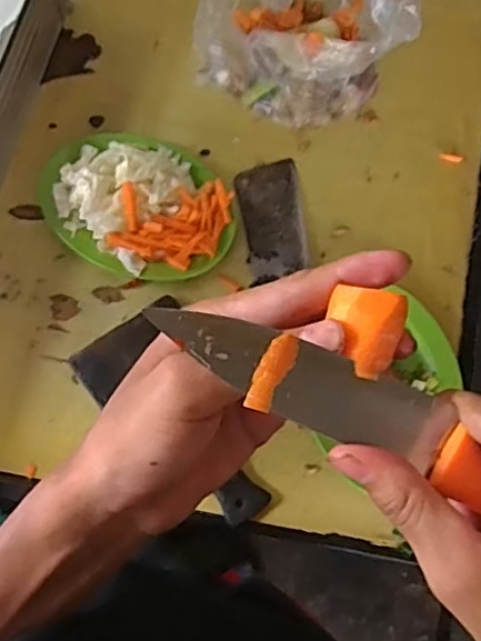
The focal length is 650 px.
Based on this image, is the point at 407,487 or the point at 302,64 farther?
the point at 302,64

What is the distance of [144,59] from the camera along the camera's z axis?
934 mm

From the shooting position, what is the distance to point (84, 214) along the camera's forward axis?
0.793 m

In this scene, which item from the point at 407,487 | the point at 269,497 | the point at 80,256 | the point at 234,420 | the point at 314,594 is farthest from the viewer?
the point at 314,594

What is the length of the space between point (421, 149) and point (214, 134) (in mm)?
273

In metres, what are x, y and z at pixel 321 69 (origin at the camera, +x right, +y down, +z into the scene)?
(0.100, -0.310, 0.836)

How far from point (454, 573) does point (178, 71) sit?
848 millimetres

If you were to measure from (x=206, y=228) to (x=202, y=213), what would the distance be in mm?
18

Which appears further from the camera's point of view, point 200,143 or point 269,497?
point 200,143

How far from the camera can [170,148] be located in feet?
2.800

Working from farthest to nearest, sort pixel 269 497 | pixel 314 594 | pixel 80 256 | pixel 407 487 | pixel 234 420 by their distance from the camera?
pixel 314 594 → pixel 80 256 → pixel 269 497 → pixel 234 420 → pixel 407 487

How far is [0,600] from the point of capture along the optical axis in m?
0.261

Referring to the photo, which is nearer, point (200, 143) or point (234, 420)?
point (234, 420)

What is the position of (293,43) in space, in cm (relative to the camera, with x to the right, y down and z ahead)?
(6.7, -34.8, 85.4)

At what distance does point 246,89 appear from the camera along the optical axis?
887 mm

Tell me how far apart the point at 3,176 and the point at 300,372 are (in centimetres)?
73.5

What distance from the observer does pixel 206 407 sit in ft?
0.745

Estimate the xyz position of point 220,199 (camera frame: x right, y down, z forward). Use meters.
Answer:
(-0.025, -0.148, 0.811)

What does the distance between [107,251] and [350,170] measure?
0.330m

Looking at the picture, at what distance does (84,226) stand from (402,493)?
659mm

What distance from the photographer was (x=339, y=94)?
0.882 meters

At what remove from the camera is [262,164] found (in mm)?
864

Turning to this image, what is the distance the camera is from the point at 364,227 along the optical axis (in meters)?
0.831
